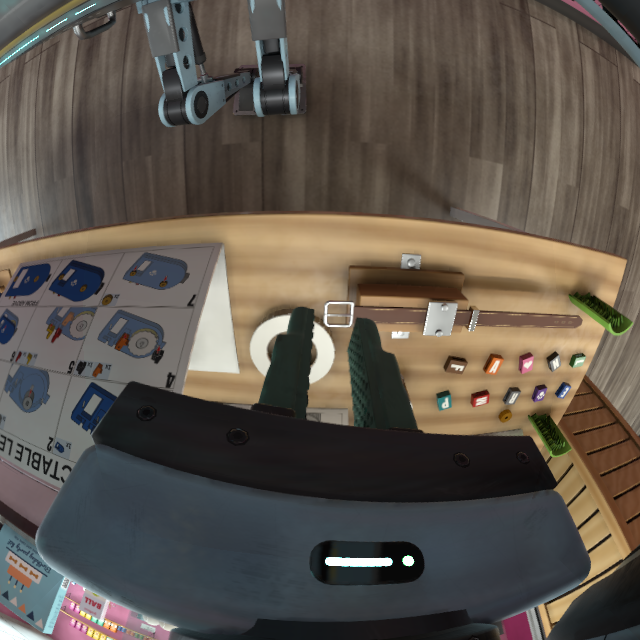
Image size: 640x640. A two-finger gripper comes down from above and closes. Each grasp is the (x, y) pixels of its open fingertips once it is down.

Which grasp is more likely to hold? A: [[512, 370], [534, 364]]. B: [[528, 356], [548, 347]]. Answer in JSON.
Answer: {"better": "A", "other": "finger_hits_object"}

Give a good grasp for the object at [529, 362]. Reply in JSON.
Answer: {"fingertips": [[513, 365], [534, 357]]}

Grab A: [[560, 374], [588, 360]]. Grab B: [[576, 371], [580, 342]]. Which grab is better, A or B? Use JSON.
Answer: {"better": "B", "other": "slips"}

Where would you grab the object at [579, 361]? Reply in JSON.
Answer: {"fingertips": [[570, 371], [580, 347]]}

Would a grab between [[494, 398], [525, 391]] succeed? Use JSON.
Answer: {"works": true}

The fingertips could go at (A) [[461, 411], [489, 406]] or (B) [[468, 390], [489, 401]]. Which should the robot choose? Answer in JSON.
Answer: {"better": "B", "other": "misses"}

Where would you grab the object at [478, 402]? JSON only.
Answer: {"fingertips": [[463, 400], [493, 395]]}

